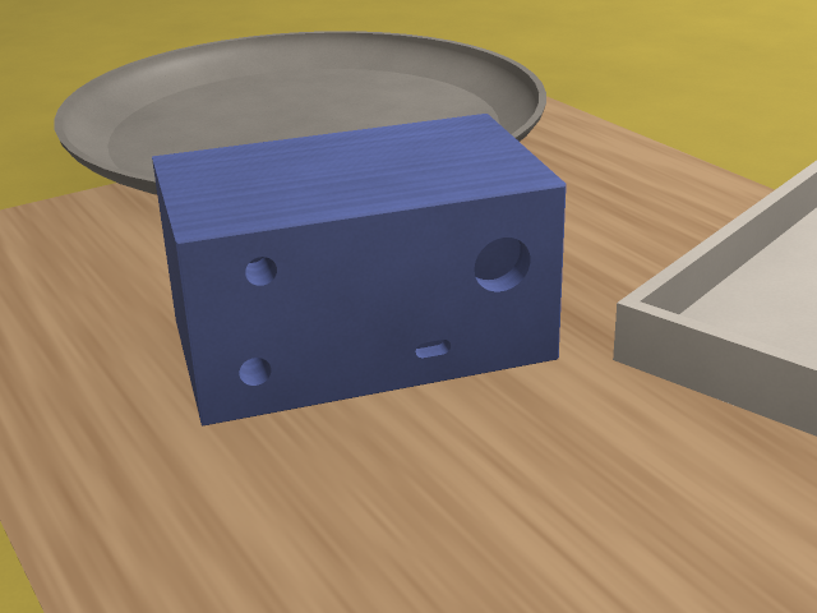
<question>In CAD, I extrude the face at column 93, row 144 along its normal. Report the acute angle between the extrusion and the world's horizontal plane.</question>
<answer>62°</answer>
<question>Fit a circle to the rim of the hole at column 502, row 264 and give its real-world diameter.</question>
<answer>0.6 in</answer>
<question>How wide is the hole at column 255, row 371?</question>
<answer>0.3 in</answer>
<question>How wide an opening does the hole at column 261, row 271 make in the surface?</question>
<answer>0.3 in</answer>
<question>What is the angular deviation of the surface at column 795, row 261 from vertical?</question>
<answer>90°</answer>
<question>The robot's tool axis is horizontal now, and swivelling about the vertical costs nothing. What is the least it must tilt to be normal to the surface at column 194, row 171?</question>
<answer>90°</answer>
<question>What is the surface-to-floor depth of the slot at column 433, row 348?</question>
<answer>0.2 in</answer>
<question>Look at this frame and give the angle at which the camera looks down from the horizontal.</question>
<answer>29°</answer>
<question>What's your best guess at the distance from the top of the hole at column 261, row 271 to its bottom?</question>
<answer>0.5 in</answer>
